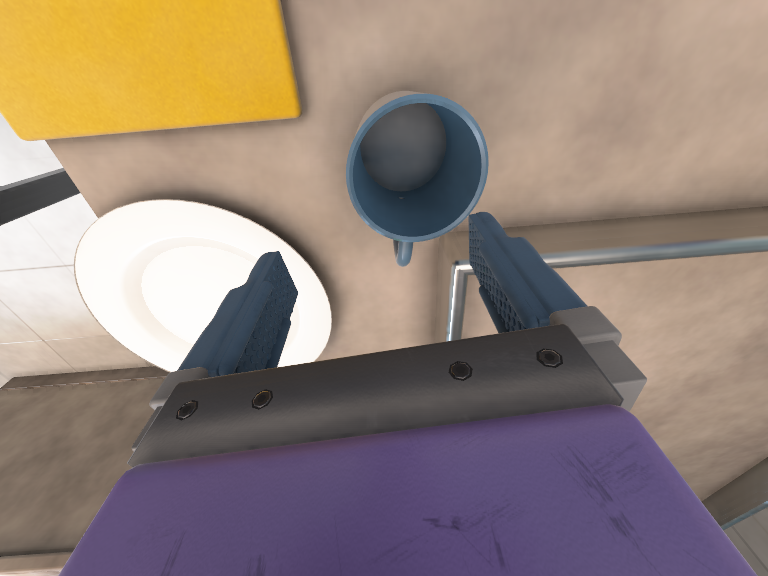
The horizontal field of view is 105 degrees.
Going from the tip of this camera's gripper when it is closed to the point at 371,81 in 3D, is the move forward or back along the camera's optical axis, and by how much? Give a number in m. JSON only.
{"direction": "forward", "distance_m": 0.071}

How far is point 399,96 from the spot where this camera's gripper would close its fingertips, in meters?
0.087

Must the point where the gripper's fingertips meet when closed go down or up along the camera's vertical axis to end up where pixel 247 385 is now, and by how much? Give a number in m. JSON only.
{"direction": "down", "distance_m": 0.039}

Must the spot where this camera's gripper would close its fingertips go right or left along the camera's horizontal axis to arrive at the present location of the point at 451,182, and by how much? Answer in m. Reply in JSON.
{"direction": "right", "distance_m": 0.055}

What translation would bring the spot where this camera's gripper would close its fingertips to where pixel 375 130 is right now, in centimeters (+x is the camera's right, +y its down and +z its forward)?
(-0.3, -11.1, 8.5)

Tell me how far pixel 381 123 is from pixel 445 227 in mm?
109

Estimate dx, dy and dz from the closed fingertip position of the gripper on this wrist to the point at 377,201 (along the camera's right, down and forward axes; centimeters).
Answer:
(-0.1, -5.0, 7.3)

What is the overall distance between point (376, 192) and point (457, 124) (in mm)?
80

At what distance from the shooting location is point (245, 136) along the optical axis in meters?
0.242

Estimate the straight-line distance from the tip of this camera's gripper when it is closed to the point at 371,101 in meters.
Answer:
0.152

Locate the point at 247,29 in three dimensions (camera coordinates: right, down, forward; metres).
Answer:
(-0.090, -0.170, 0.193)

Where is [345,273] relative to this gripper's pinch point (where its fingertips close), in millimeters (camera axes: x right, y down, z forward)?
(-39, 0, 171)

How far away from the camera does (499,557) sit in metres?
0.037

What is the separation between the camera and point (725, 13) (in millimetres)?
208

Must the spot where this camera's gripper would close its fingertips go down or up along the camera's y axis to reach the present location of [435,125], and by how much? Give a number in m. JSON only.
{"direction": "up", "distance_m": 0.115}

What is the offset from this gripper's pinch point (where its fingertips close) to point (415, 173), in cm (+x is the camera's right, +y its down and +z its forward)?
(3.2, -8.5, 10.6)

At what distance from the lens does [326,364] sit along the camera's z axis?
2.71 inches

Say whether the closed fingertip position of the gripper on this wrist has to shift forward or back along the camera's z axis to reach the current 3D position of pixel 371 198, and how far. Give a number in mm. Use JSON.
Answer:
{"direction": "forward", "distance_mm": 66}

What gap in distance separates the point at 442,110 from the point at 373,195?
0.074 meters

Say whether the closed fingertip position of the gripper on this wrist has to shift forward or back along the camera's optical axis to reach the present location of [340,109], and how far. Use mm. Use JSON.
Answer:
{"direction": "forward", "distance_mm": 81}
